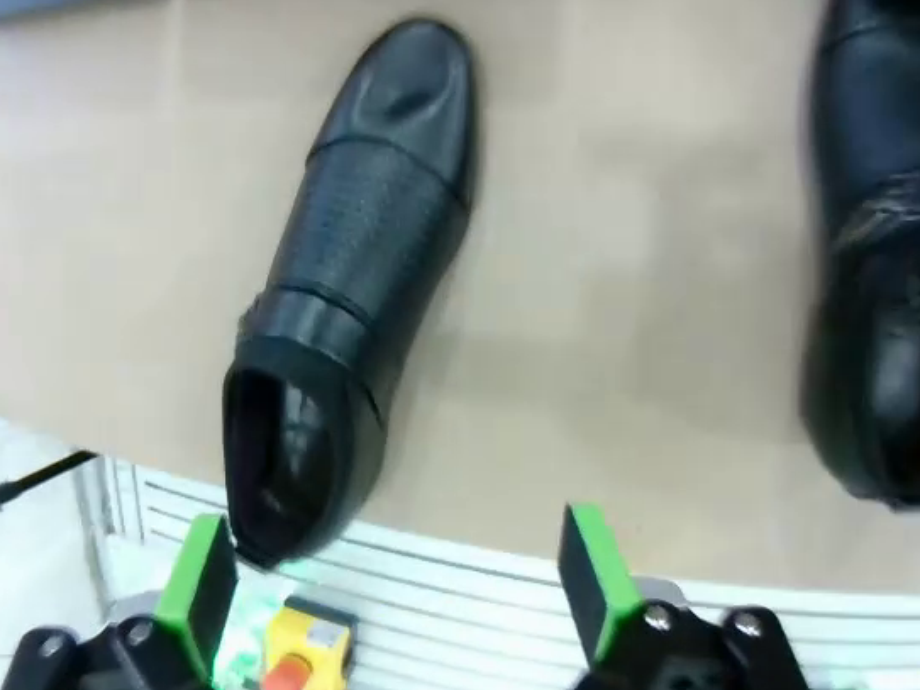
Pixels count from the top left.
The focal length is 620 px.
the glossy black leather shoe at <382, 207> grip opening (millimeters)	71
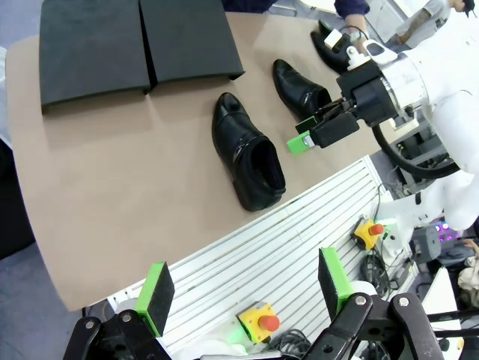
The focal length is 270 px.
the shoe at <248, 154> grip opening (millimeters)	105
